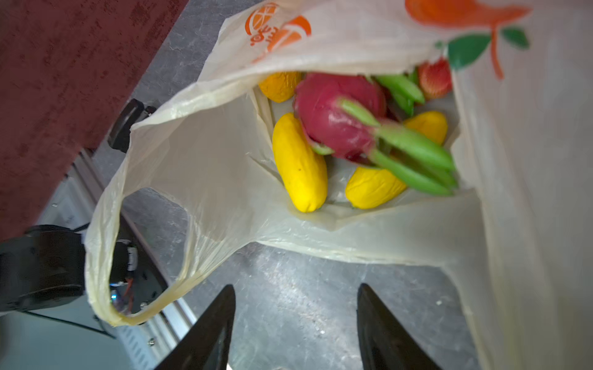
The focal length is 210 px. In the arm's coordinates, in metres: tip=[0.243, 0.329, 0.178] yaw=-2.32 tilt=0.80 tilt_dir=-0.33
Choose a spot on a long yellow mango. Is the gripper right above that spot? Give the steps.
Long yellow mango: pixel (299, 163)
Going straight down, the gripper lands at: (348, 262)
Offset right in the picture ≈ -0.037 m
Offset up in the picture ≈ 0.100 m
Picture right, in the arm's axes = (cos(yaw), sin(yaw)) = (cos(-2.32), sin(-2.32)) = (-0.681, -0.732)
Picture up, in the arm's axes = (-sin(yaw), cos(yaw)) = (0.732, -0.681)
Move = offset right × picture right + offset up × picture up = -0.037 × (-0.681, -0.732) + 0.100 × (0.732, -0.681) = (0.098, -0.041) m
Target = tip + move = (0.243, 0.329) + (0.098, -0.041) = (0.341, 0.288) m
Length of the move = √(0.098² + (-0.041)²) = 0.106 m
Lined up (within 0.02 m)? 0.106 ≥ 0.02, so no
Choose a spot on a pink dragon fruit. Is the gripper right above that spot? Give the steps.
Pink dragon fruit: pixel (337, 118)
Going straight down, the gripper lands at: (348, 262)
Offset right in the picture ≈ 0.012 m, ignoring height (the point only appears left of the landing spot because of the viewpoint)
Offset up in the picture ≈ 0.123 m
Picture right, in the arm's axes = (cos(yaw), sin(yaw)) = (cos(-2.32), sin(-2.32)) = (-0.681, -0.732)
Picture up, in the arm's axes = (-sin(yaw), cos(yaw)) = (0.732, -0.681)
Move = offset right × picture right + offset up × picture up = 0.012 × (-0.681, -0.732) + 0.123 × (0.732, -0.681) = (0.082, -0.093) m
Target = tip + move = (0.243, 0.329) + (0.082, -0.093) = (0.325, 0.236) m
Length of the move = √(0.082² + (-0.093)²) = 0.124 m
Lined up (within 0.02 m)? 0.124 ≥ 0.02, so no
